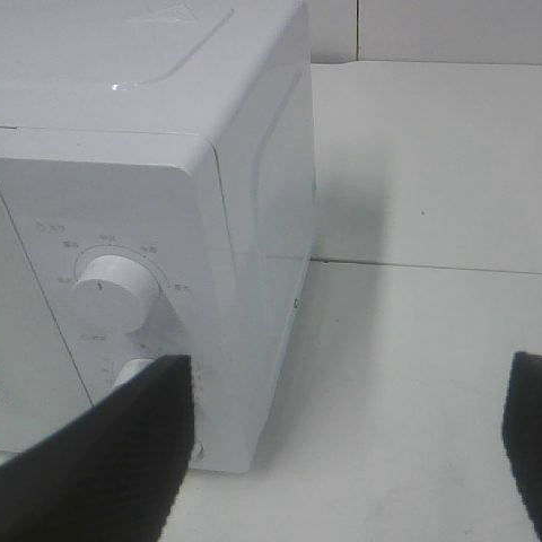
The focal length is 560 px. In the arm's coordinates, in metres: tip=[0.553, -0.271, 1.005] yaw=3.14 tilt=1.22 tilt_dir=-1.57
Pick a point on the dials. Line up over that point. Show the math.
Dials: pixel (116, 291)
Spot straight below the gripper: below the image
Offset right in the image: about -0.105 m
Offset up in the image: about 0.119 m
Image right, in the arm's axes = (cos(yaw), sin(yaw)) = (cos(3.14), sin(3.14)) = (-1.000, 0.002)
Image up, in the arm's axes = (-sin(yaw), cos(yaw)) = (-0.002, -1.000)
Move = offset right * image right + offset up * image up = -0.105 * (-1.000, 0.002) + 0.119 * (-0.002, -1.000) = (0.105, -0.119) m
Goal = tip + move = (0.553, -0.271) + (0.105, -0.119) = (0.658, -0.390) m
Distance to move = sqrt(0.105^2 + (-0.119)^2) = 0.159 m
Lined up before the move (within 0.02 m)? 0.159 >= 0.02, so no
